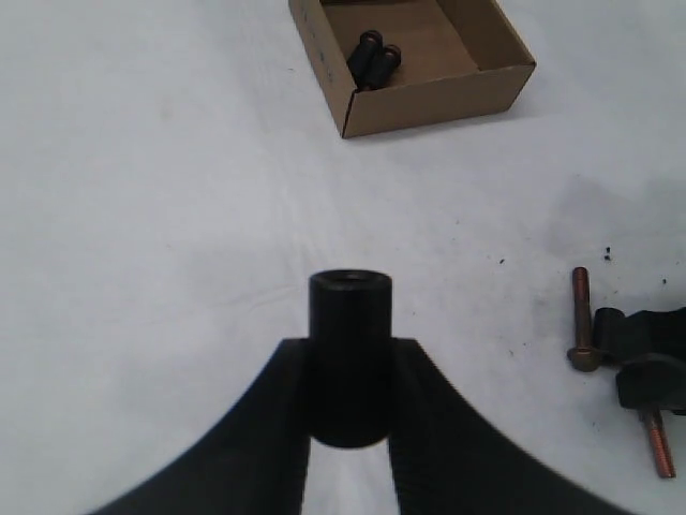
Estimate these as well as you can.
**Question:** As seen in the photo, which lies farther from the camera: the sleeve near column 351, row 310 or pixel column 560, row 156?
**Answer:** Pixel column 560, row 156 is further.

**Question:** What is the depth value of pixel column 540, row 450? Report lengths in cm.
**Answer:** 30.8 centimeters from the camera.

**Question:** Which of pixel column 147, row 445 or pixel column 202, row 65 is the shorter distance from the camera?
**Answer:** Pretty sure it's pixel column 147, row 445.

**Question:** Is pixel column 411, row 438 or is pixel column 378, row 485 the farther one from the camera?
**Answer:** It's pixel column 378, row 485.

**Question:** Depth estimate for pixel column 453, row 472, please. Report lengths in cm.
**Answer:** Maybe 6.8 centimeters.

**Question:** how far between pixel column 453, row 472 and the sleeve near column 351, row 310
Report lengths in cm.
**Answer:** Straight line: 4.3 centimeters.

